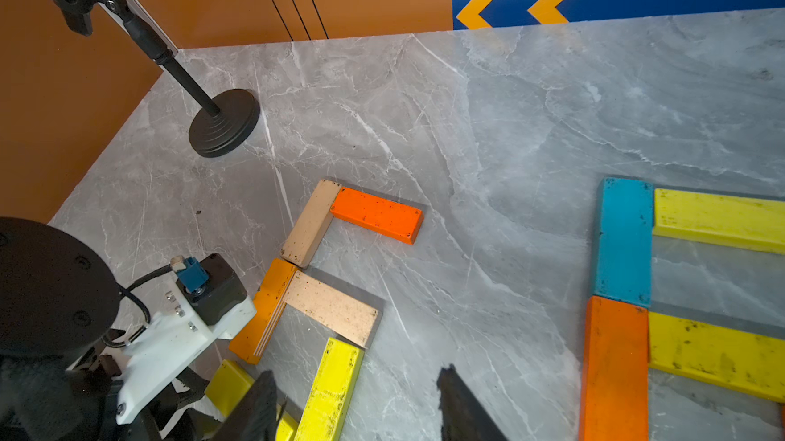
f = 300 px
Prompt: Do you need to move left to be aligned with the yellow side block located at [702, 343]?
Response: no

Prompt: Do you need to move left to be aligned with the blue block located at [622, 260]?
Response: no

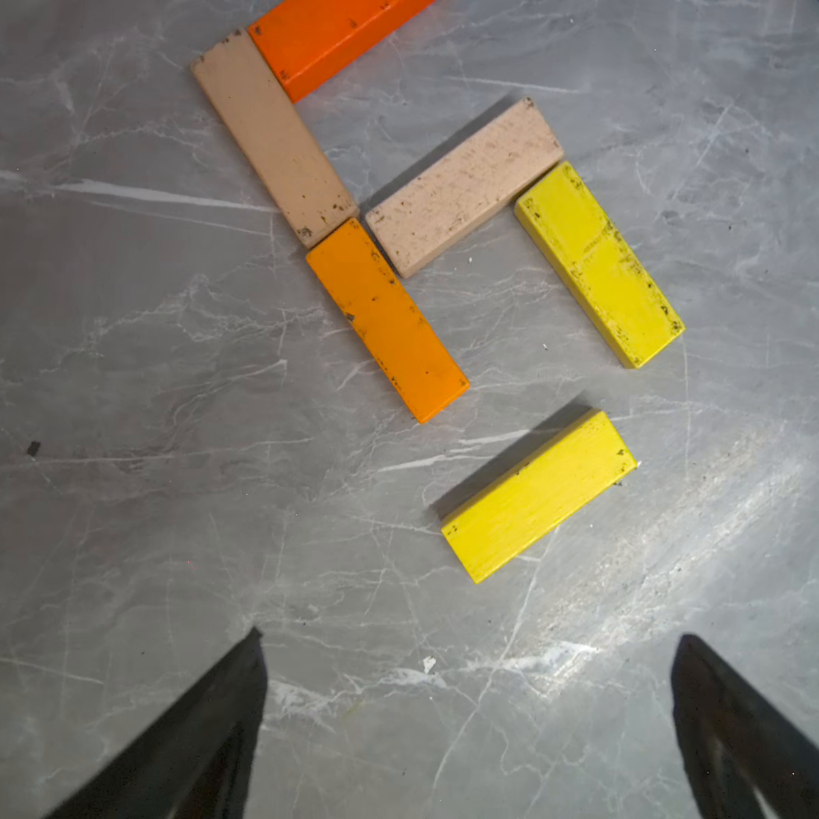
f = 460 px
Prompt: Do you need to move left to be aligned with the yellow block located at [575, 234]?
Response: no

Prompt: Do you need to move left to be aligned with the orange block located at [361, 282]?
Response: yes

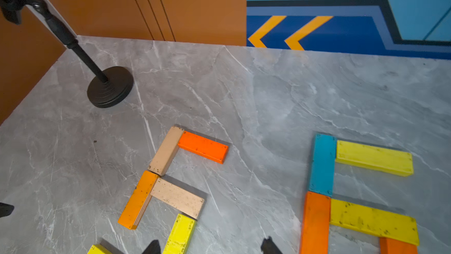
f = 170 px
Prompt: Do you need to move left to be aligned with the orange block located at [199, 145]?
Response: yes

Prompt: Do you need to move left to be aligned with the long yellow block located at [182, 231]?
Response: yes

